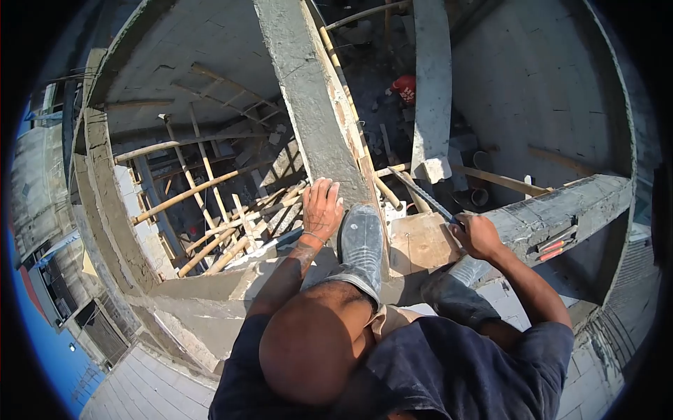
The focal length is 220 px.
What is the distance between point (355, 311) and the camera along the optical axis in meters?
0.26

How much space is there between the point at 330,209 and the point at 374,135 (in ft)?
8.89

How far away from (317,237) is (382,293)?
29.3cm

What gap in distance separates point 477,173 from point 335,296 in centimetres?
159.0

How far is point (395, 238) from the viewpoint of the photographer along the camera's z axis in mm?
781

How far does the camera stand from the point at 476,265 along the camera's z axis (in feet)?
1.51

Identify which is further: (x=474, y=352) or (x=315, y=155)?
(x=315, y=155)

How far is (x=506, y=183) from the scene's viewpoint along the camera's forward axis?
1010mm

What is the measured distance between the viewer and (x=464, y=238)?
0.35m

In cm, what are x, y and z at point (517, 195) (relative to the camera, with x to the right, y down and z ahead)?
(172.4, -15.3, 151.4)

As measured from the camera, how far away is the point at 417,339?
242 mm

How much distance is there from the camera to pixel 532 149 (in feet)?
3.75

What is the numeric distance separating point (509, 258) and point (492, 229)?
0.225 ft

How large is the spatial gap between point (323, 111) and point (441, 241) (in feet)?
1.74

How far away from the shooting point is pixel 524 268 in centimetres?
25.2

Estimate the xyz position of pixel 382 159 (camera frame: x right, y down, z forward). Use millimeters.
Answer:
(660, -733, 2986)

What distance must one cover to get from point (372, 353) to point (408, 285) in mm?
419

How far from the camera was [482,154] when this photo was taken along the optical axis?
74.66 inches

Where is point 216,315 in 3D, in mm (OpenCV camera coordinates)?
(-558, 485, 797)
